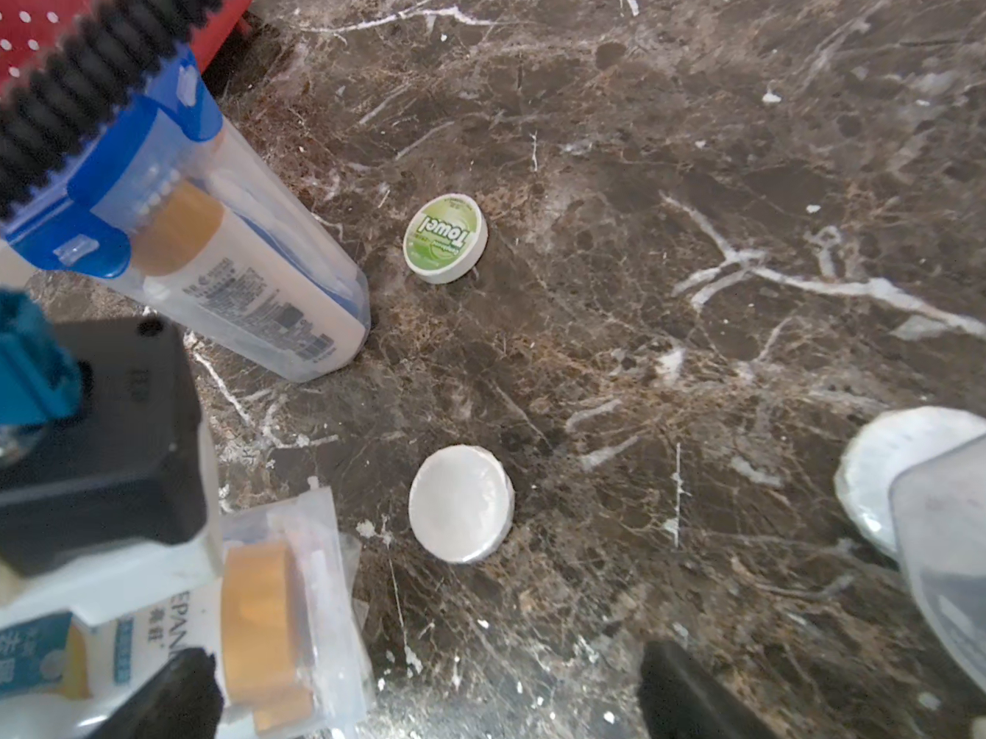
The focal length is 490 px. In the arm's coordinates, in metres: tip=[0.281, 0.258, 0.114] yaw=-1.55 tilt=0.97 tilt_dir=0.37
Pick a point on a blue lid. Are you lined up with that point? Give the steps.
Blue lid: at (70, 229)
Where the gripper would land, going straight down: (556, 655)
Error right in the picture ≈ -0.108 m
Error up in the picture ≈ 0.111 m
Picture right, in the arm's axes = (cos(yaw), sin(yaw)) = (cos(-1.55), sin(-1.55)) = (0.021, -1.000)
Picture up, in the arm's axes = (-sin(yaw), cos(yaw)) = (1.000, 0.021)
Move = error right × picture right + error up × picture up = -0.108 × (0.021, -1.000) + 0.111 × (1.000, 0.021) = (0.109, 0.110) m
New position = tip + move = (0.281, 0.258) + (0.109, 0.110) = (0.390, 0.368) m
Length of the move = √(0.109² + 0.110²) = 0.155 m
Lined up (within 0.02 m)? 0.155 ≥ 0.02, so no
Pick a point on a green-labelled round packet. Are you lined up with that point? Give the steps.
Green-labelled round packet: at (442, 244)
Where the gripper would land, going straight down: (556, 655)
Error right in the picture ≈ -0.039 m
Error up in the picture ≈ 0.178 m
Picture right, in the arm's axes = (cos(yaw), sin(yaw)) = (cos(-1.55), sin(-1.55)) = (0.021, -1.000)
Picture up, in the arm's axes = (-sin(yaw), cos(yaw)) = (1.000, 0.021)
Move = error right × picture right + error up × picture up = -0.039 × (0.021, -1.000) + 0.178 × (1.000, 0.021) = (0.177, 0.043) m
New position = tip + move = (0.281, 0.258) + (0.177, 0.043) = (0.458, 0.301) m
Length of the move = √(0.177² + 0.043²) = 0.182 m
Lined up (within 0.02 m)? 0.182 ≥ 0.02, so no
